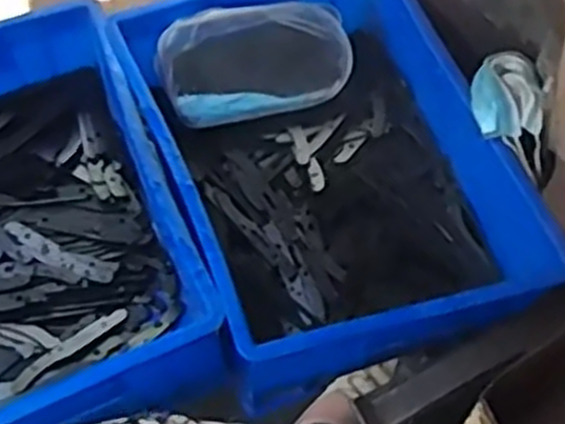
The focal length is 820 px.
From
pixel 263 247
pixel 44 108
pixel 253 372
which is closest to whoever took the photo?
pixel 253 372

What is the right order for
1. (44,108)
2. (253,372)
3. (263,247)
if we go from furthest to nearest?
1. (44,108)
2. (263,247)
3. (253,372)

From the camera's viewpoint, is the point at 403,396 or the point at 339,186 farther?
the point at 339,186

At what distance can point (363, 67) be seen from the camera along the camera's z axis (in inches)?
35.04

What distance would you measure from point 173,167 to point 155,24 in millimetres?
201

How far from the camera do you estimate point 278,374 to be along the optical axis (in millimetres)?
713

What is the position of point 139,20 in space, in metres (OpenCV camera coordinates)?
(-0.148, -0.198, 0.861)

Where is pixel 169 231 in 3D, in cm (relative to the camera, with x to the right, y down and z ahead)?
(-9.5, 1.7, 70.1)

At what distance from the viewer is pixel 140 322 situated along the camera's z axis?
2.610ft

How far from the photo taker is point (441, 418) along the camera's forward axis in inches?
27.97

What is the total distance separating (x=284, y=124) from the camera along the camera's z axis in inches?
34.30

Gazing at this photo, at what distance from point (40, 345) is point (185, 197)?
19.6 cm

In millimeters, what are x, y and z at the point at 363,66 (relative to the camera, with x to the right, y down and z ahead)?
(89, -160, 905)

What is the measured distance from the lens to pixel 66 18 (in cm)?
86.6

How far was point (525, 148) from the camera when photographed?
0.743m

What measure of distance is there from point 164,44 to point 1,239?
251 millimetres

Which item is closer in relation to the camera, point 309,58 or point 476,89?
point 476,89

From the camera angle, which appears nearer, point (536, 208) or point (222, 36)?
point (536, 208)

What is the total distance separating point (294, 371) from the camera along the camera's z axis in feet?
2.346

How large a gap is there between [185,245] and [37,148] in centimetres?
25.6

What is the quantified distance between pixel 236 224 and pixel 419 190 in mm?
191

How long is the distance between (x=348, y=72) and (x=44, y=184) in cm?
33.2

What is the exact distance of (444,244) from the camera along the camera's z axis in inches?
31.77
